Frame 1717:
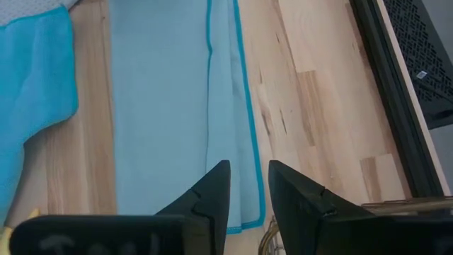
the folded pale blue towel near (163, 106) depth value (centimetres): 27.1
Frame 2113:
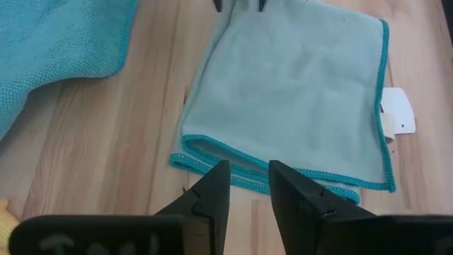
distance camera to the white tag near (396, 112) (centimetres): 23.2
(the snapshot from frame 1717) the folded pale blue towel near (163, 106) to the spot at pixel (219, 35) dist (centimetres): 11.5
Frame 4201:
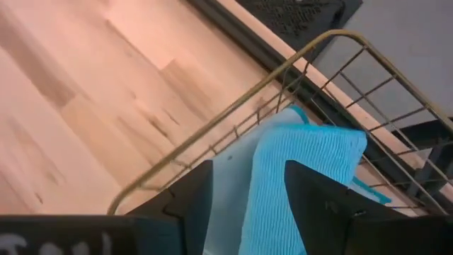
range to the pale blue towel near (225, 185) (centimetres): 19.1
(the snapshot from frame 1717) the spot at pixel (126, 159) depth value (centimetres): 25.9
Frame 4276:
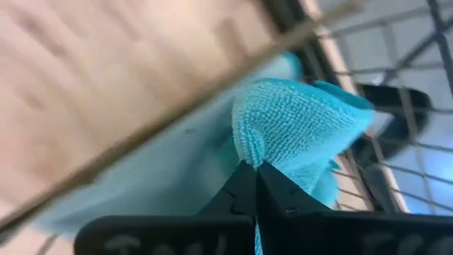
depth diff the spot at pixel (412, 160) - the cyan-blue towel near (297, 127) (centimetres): 15.6
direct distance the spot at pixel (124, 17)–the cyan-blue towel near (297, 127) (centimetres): 14.1
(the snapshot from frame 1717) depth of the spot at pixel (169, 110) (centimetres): 27.0
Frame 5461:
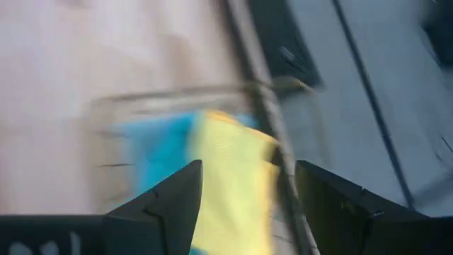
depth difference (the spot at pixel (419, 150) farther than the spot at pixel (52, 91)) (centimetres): 142.1
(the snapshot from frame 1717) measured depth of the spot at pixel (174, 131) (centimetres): 26.6
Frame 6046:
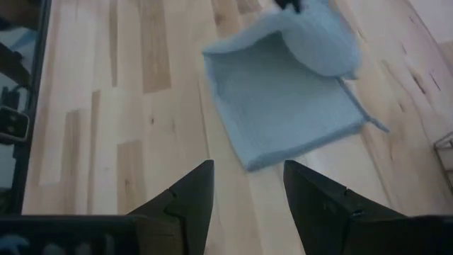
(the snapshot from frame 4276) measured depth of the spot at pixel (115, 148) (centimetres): 17.9
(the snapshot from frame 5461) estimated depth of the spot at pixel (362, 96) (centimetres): 160.4
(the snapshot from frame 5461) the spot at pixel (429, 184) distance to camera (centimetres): 167.4
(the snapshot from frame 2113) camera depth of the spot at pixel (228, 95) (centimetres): 19.9
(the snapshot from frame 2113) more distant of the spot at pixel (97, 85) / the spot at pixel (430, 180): spot at pixel (430, 180)
